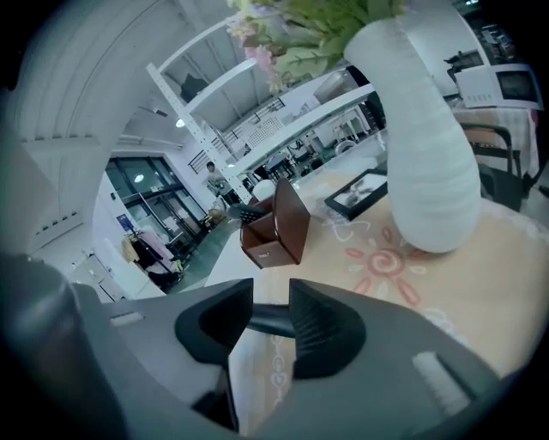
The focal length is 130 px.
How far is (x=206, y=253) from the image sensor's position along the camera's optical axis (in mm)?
2780

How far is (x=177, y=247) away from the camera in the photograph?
10.732ft

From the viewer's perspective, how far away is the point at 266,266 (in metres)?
0.265

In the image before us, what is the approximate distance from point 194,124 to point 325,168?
0.982 metres

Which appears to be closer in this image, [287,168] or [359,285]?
[359,285]

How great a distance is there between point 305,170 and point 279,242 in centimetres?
318.1

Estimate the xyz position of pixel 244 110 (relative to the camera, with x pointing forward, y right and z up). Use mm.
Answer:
(906, -226, 883)

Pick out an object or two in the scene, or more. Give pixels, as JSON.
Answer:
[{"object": "white ceramic vase", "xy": [420, 155]}]

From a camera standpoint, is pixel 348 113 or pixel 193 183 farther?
pixel 193 183

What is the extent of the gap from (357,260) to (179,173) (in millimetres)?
6698

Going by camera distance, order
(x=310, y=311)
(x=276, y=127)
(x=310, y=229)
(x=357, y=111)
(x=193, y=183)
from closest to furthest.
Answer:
(x=310, y=311)
(x=310, y=229)
(x=276, y=127)
(x=357, y=111)
(x=193, y=183)

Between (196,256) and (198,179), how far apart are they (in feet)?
12.544

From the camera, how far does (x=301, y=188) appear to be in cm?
58.6

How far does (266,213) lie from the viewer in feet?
0.888

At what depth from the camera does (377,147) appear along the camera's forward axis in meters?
0.714

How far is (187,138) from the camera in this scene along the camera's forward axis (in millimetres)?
4864

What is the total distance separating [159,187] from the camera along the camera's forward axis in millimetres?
3962

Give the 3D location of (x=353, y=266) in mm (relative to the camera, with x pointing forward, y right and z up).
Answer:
(148, 108, -67)
